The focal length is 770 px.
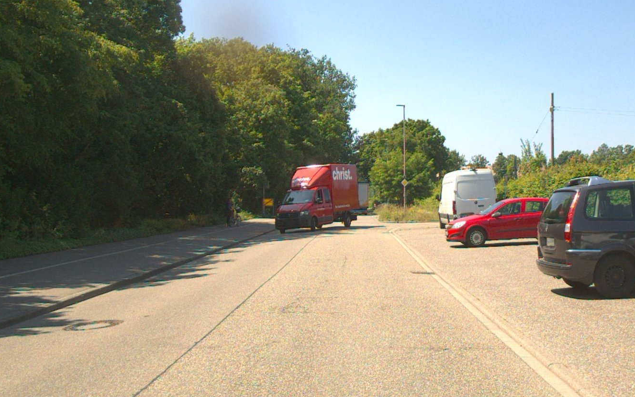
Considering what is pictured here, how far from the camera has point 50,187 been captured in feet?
86.3

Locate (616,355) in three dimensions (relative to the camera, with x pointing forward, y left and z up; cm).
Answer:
(736, -292, -147)

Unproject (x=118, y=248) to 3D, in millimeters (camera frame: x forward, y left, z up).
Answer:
(26018, 6516, -1556)

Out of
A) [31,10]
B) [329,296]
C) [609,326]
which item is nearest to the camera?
[609,326]

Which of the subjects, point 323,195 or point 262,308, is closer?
point 262,308

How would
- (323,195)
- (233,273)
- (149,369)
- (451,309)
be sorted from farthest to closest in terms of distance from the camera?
(323,195), (233,273), (451,309), (149,369)

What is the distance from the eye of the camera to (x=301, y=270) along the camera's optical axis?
56.8 ft

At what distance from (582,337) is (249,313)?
180 inches

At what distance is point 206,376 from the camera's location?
7.02m

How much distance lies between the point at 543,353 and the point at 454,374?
1.41m

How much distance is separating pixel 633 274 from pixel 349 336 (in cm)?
526

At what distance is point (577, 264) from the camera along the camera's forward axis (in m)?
11.6

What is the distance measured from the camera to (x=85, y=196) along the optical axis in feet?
95.3

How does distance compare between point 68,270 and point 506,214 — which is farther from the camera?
point 506,214

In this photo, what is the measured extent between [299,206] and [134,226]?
8.41 metres

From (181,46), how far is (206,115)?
427cm

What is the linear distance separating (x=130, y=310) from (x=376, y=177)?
64666 millimetres

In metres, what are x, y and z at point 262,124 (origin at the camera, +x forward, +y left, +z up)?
(76.60, 5.30, 6.95)

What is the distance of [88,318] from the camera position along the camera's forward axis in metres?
11.4

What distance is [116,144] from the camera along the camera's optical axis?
112 ft

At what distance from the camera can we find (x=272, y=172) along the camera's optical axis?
256 feet

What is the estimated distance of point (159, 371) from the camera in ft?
23.6

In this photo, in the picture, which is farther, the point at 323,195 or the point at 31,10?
the point at 323,195
